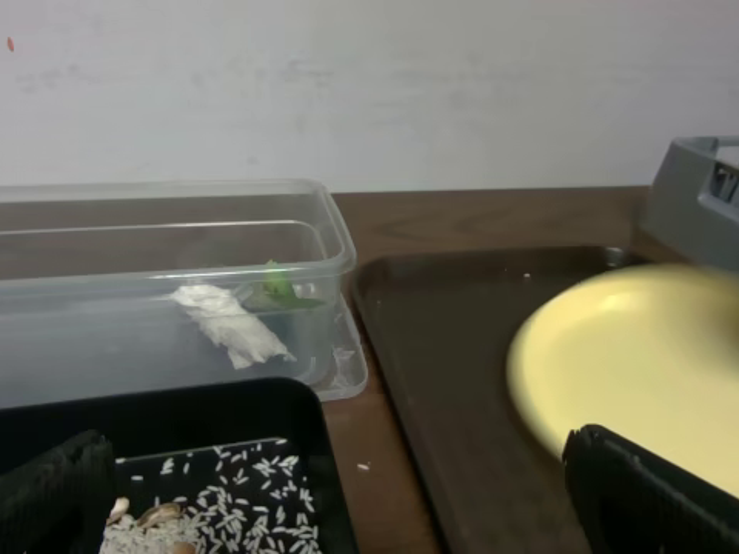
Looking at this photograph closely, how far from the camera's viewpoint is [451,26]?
551mm

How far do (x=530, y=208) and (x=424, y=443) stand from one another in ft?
1.328

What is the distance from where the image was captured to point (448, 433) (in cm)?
30.9

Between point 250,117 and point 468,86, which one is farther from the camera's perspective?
point 468,86

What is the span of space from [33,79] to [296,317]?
412mm

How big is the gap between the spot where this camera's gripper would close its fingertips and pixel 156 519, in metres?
0.196

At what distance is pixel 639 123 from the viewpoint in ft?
2.193

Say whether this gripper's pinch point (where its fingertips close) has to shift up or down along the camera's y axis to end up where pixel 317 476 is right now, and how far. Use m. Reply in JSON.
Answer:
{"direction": "down", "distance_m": 0.069}

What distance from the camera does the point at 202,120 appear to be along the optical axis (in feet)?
1.762

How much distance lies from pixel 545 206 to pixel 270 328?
0.446 m

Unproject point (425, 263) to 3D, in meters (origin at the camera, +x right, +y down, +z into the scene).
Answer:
(0.051, -0.012, 0.463)

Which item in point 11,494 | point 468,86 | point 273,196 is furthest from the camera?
point 468,86

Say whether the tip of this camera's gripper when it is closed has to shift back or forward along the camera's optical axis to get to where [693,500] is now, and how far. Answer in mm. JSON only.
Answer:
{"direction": "back", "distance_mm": 26}

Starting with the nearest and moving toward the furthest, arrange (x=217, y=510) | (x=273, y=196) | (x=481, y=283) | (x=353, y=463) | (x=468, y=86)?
(x=217, y=510) < (x=353, y=463) < (x=273, y=196) < (x=481, y=283) < (x=468, y=86)

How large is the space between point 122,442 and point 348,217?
0.355 m

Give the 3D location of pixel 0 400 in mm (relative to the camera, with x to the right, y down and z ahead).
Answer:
(-221, 74, 283)

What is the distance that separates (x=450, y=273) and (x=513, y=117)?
0.268 metres

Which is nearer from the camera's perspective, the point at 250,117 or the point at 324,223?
the point at 324,223

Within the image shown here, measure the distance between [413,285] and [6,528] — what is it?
39.3 cm

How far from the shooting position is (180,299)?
26.6 cm

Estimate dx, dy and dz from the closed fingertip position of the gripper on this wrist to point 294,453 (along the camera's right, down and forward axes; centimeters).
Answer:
(-3.6, 6.7, 18.8)

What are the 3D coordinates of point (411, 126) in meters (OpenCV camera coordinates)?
(0.049, -0.178, 0.598)

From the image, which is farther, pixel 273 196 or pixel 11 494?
pixel 273 196

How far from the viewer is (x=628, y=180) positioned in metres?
0.712

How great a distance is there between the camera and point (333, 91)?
556 mm

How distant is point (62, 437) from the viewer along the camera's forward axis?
25.2 centimetres

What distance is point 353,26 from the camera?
527 mm
